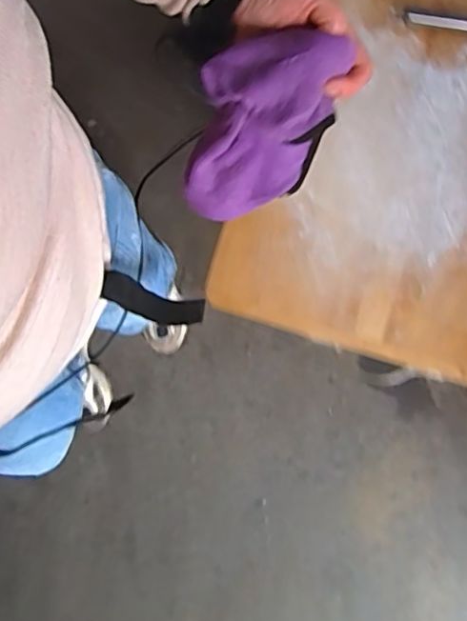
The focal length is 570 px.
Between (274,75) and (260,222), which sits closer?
(274,75)

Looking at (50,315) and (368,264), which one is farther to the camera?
(368,264)

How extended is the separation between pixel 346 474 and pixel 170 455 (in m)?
0.381

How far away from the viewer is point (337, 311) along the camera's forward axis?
60.7 cm

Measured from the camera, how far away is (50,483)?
4.401 feet

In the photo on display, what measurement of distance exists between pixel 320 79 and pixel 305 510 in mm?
1075

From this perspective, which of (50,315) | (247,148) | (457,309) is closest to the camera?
(50,315)

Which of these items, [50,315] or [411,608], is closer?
[50,315]

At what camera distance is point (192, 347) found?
4.329 ft

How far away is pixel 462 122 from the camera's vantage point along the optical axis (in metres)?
0.620

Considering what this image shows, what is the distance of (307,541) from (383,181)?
90.9 cm

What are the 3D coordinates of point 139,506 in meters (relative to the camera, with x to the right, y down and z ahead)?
(-0.194, 0.400, 1.338)

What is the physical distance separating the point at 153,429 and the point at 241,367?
0.754 ft

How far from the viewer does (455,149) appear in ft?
2.034

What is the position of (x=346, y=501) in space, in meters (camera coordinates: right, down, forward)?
(0.244, 0.385, 1.285)

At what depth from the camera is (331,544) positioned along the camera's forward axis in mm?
1284

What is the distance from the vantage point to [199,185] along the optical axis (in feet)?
1.519

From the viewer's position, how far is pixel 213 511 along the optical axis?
4.342ft

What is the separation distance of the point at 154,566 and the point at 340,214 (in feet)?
3.212

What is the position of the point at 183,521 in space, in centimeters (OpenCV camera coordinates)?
(-9.9, 43.0, 133.0)

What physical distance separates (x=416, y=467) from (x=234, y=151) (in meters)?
1.058

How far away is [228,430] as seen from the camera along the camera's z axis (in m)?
1.306

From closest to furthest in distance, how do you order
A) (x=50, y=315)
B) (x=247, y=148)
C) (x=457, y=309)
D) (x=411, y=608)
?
1. (x=50, y=315)
2. (x=247, y=148)
3. (x=457, y=309)
4. (x=411, y=608)
